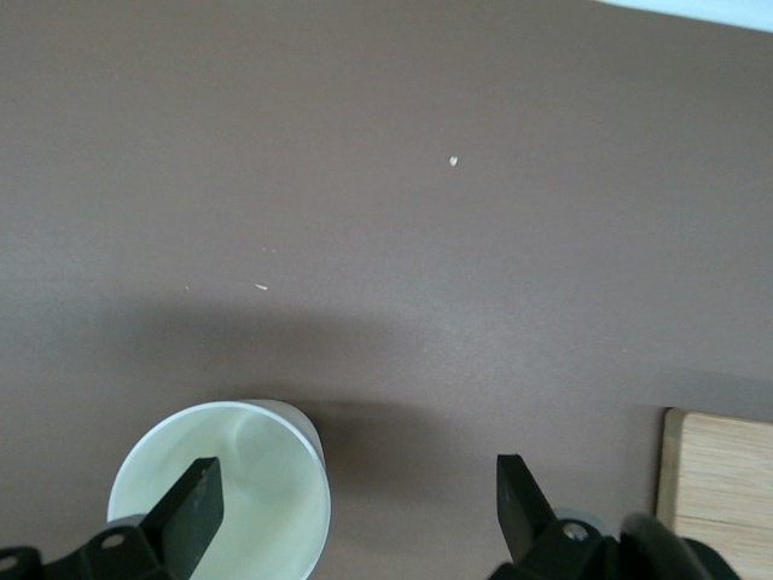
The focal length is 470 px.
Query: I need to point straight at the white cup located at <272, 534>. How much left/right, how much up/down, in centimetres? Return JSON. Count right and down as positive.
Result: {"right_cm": -4.1, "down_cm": 5.2}
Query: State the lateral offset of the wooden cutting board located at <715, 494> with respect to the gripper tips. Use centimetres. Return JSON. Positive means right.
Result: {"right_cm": 17.9}
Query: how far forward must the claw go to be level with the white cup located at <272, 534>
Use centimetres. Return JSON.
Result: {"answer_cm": 3.6}
